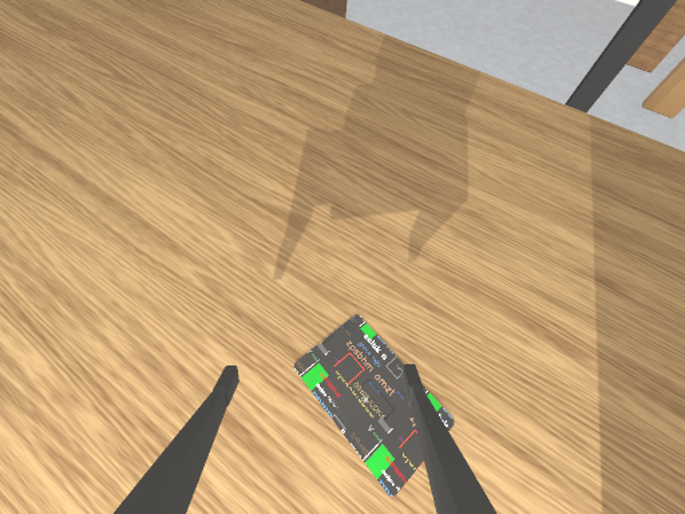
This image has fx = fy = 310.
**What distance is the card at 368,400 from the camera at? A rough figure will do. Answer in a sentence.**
The card at 368,400 lies at roughly 18 cm from the camera.

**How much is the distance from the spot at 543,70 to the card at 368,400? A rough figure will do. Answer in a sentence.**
A string stretched from the spot at 543,70 to the card at 368,400 would measure 264 cm.

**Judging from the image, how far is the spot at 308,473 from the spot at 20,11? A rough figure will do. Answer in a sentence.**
The vector from the spot at 308,473 to the spot at 20,11 has a length of 61 cm.

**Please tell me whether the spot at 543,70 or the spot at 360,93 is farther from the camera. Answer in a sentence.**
Between the spot at 543,70 and the spot at 360,93, the one lying at greater depth is the spot at 543,70.

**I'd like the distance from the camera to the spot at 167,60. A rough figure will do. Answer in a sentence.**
The distance between the lens and the spot at 167,60 is 36 cm.

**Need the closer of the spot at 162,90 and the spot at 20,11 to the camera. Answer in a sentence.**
Comparing the spot at 162,90 with the spot at 20,11, the nearer to the camera is the spot at 162,90.

